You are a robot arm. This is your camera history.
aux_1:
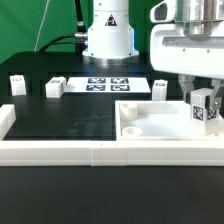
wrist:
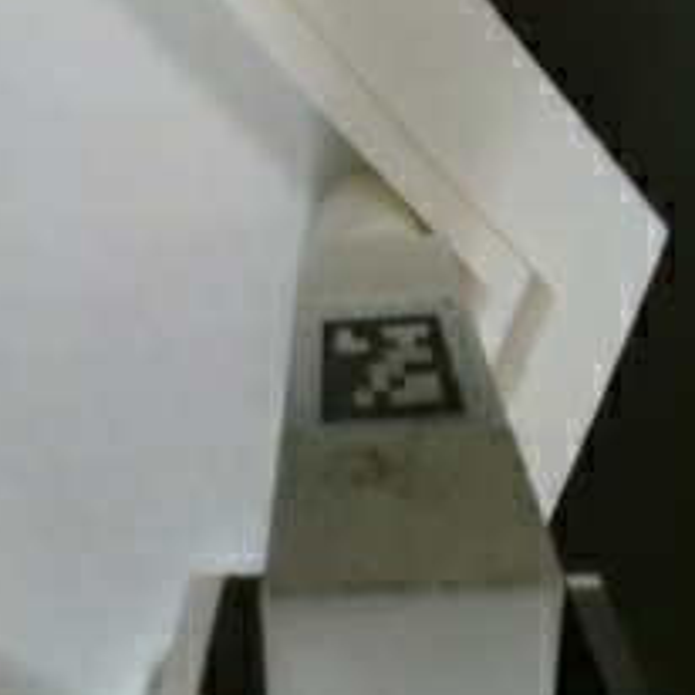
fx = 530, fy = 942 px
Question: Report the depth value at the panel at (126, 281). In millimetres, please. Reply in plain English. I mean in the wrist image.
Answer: Estimated at 136 mm.

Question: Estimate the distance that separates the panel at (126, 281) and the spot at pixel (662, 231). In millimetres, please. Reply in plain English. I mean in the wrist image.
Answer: ~129 mm

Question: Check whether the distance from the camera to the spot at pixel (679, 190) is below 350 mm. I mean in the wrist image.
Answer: yes

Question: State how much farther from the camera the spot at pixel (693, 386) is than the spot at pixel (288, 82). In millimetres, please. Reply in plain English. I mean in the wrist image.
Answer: Around 33 mm, I think.

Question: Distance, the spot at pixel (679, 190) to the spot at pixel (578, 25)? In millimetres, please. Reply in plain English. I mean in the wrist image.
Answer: Straight line: 42 mm.

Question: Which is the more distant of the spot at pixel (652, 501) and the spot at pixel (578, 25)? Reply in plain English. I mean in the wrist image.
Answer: I think the spot at pixel (652, 501).

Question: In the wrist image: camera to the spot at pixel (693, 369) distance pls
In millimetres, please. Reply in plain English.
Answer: Maybe 160 mm.

